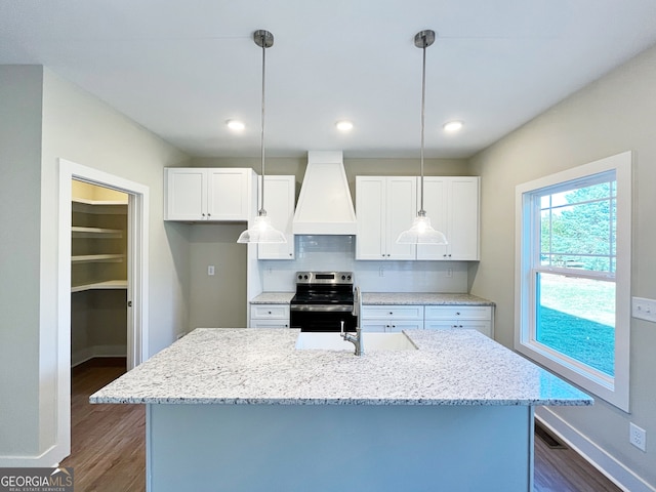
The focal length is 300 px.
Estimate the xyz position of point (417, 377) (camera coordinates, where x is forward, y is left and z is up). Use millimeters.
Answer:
(1331, -398, -585)

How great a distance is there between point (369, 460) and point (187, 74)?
2.43 m

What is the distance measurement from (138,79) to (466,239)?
342 centimetres

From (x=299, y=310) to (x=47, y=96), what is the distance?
2.52 meters

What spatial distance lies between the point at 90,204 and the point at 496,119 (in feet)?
14.4

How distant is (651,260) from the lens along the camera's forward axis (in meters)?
1.65

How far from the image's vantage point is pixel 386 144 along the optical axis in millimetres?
3248

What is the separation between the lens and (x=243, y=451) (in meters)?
1.34

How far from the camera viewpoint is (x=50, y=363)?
191 cm

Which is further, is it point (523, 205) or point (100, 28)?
point (523, 205)

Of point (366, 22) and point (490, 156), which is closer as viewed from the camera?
point (366, 22)

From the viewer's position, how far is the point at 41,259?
185 centimetres

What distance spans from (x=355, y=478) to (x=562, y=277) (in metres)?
2.19

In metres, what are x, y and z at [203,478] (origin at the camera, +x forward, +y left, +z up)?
(1.34, 0.56, -1.04)

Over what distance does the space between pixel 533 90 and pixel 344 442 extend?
8.27 feet

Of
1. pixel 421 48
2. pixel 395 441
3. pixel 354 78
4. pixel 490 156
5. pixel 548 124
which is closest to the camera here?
pixel 395 441

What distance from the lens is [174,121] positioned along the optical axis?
2.70 m

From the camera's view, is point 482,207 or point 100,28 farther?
point 482,207

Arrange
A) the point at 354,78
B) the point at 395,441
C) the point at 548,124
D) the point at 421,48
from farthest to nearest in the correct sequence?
1. the point at 548,124
2. the point at 354,78
3. the point at 421,48
4. the point at 395,441

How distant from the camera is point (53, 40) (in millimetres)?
1636

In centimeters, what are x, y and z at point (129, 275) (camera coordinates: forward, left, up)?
(280, 186, -27)

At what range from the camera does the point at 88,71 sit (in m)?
1.92

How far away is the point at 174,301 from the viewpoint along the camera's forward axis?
3.43 m
